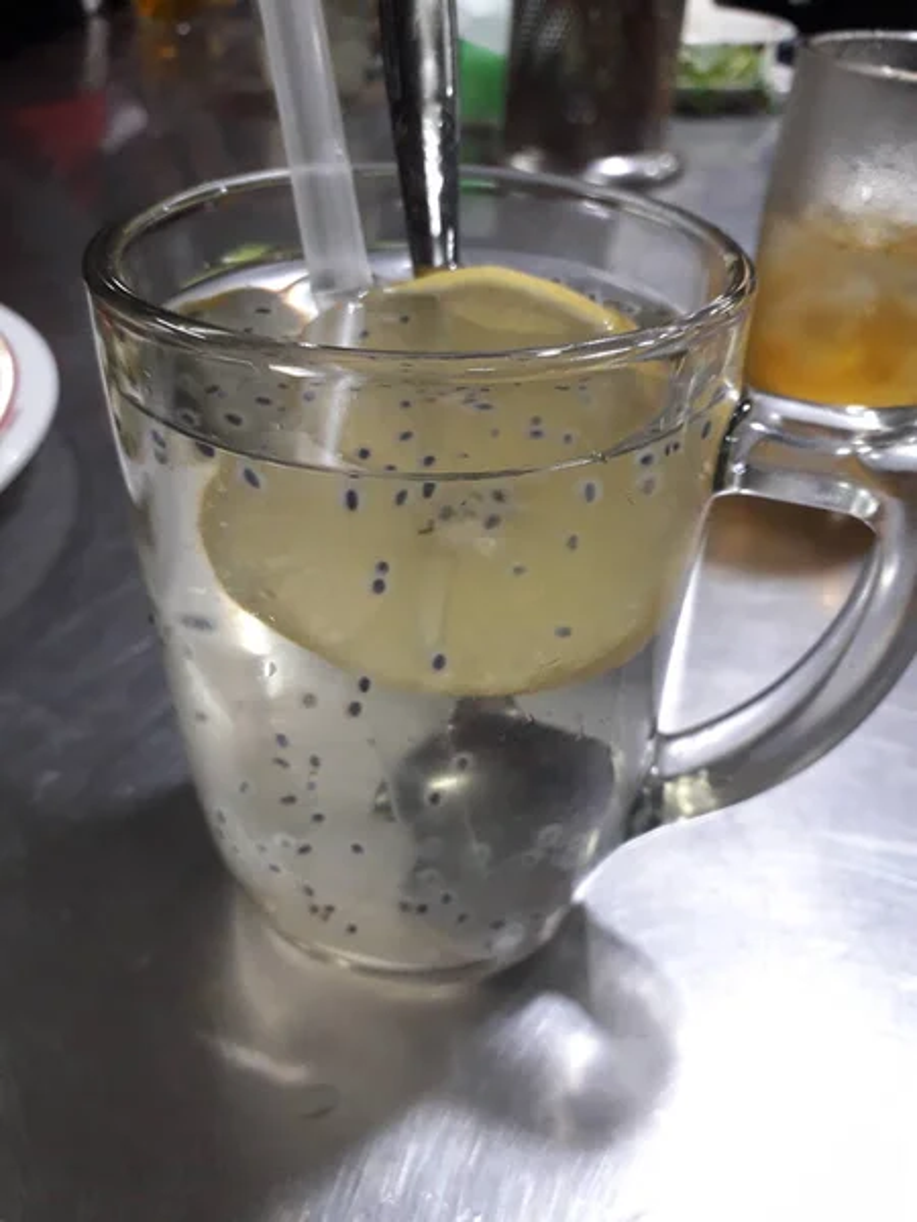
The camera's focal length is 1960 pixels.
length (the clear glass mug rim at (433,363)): 8 cm
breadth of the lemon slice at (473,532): 6 cm
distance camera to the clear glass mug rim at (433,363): 23 cm
